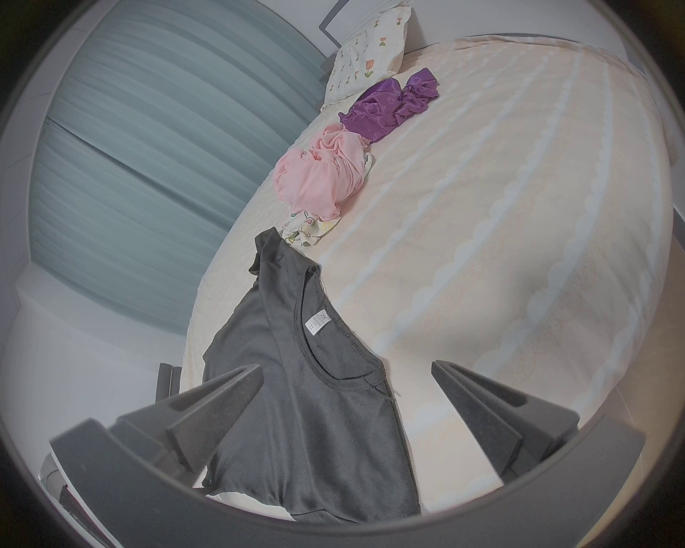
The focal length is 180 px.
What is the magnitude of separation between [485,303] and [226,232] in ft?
5.977

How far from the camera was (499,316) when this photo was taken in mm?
110

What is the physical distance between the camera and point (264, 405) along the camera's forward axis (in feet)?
0.769

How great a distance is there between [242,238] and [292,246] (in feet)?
1.686

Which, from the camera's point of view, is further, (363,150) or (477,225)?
(363,150)

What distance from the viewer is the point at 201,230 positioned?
4.480 feet

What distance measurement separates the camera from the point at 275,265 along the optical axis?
36.5 cm

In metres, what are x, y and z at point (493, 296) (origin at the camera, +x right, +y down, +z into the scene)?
(0.118, 0.017, 0.119)

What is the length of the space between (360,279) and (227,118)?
158.8 centimetres

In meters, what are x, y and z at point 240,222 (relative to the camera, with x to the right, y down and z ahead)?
(-0.596, -0.307, 0.984)

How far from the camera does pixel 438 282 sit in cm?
15.5

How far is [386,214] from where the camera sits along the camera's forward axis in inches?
9.14

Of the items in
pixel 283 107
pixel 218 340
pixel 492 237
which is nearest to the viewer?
pixel 492 237

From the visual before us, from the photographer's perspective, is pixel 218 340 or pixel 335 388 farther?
pixel 218 340

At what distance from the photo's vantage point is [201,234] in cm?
138.4

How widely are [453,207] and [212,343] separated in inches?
26.49

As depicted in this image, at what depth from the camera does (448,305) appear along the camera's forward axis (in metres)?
0.141

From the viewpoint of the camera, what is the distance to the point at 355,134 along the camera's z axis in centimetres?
31.1

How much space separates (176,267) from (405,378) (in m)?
2.139

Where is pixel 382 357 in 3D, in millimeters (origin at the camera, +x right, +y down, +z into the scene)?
(38, 78, 162)

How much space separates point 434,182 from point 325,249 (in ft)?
0.599

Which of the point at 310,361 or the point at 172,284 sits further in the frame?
the point at 172,284

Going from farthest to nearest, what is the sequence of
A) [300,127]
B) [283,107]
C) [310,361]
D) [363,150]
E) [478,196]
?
[300,127] > [283,107] > [363,150] > [310,361] > [478,196]
